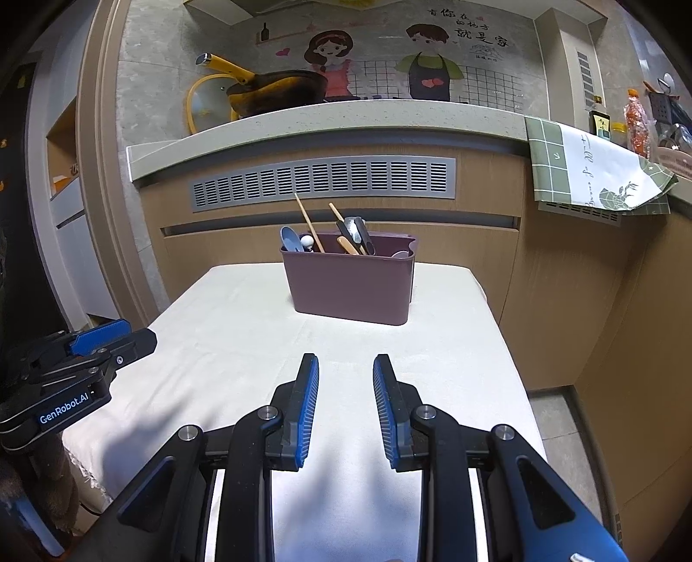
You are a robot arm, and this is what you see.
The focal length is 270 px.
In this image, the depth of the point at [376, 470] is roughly 195 millimetres.
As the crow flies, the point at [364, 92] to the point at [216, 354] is 1021 millimetres.
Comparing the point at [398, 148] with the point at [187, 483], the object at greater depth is the point at [398, 148].
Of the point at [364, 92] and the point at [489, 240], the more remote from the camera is the point at [364, 92].
